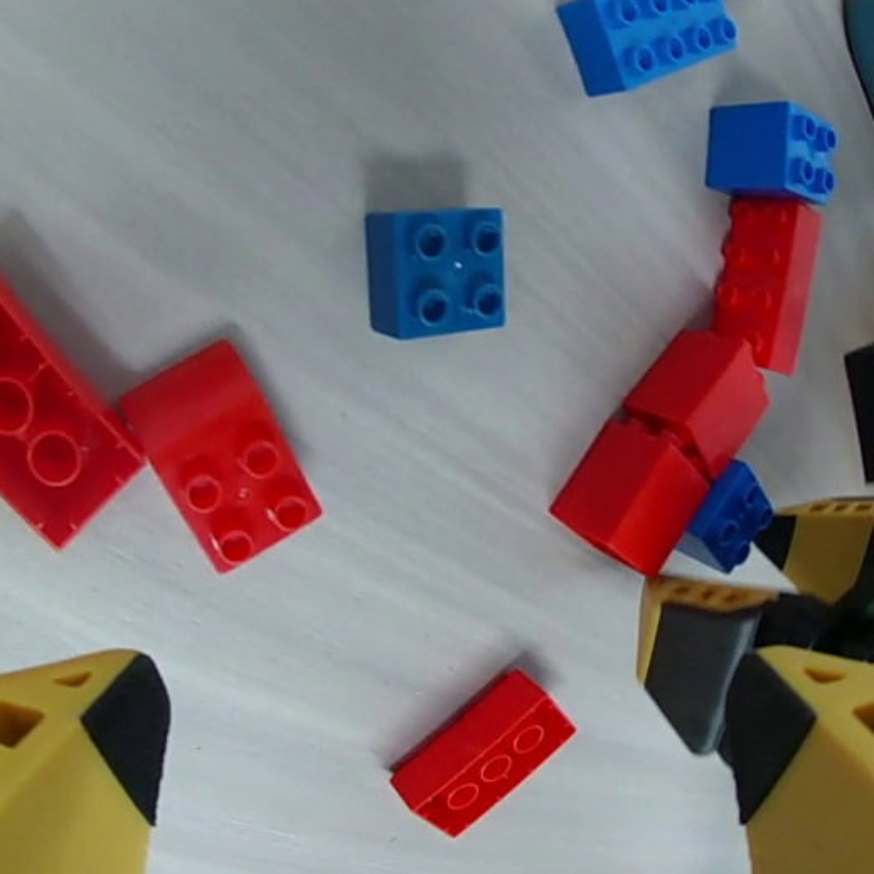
Which way would a fan aimed from the square blue brick seen at (x=437, y=271) at the curved red brick seen at (x=221, y=450) push the air, left or right as seen by the camera?
left
Scanning the image left to right, which of the small red brick seen at (x=484, y=748) or the curved red brick seen at (x=221, y=450) would the arm reach last?
the small red brick
After rotating the image 180 degrees, is the long red brick seen at (x=5, y=393) on the left or right of the small red brick seen at (x=484, y=748)?
right
Between saying the long red brick seen at (x=5, y=393) is on the photo's right and saying it is on the photo's left, which is the mistake, the first or the second?
the first
Under the convention that brightness falls off with distance from the lens in a depth image, which object shows up more dimly, the long red brick seen at (x=5, y=393) or the small red brick seen at (x=484, y=748)?
the small red brick
